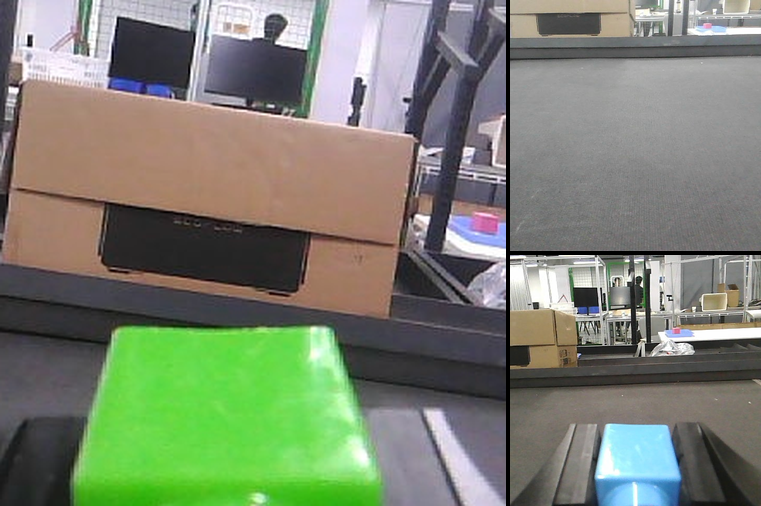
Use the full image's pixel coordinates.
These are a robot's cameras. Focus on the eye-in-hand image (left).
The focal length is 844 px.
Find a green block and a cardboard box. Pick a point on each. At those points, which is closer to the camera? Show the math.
Green block: at (224, 470), depth: about 8.1 cm
Cardboard box: at (209, 187), depth: about 97.2 cm
Comparison: 8.1 < 97.2
Closer to the camera: green block
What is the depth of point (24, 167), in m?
0.958
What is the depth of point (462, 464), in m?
0.096
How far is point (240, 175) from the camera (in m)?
0.972
